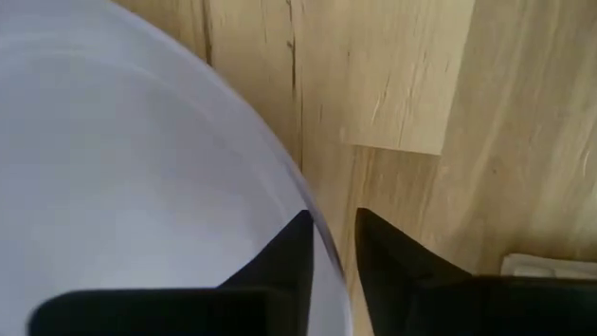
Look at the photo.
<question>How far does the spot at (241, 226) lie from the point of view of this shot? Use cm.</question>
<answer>Roughly 14.6 cm.</answer>
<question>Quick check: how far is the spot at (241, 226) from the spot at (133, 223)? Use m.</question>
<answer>Roughly 0.060 m.</answer>
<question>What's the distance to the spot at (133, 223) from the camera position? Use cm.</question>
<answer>16.0 cm from the camera.</answer>
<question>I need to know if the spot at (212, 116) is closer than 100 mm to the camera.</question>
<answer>No.</answer>
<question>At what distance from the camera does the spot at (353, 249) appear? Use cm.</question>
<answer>Close to 13.7 cm.</answer>
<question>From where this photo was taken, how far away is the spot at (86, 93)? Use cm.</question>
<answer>Somewhere near 14.1 cm.</answer>
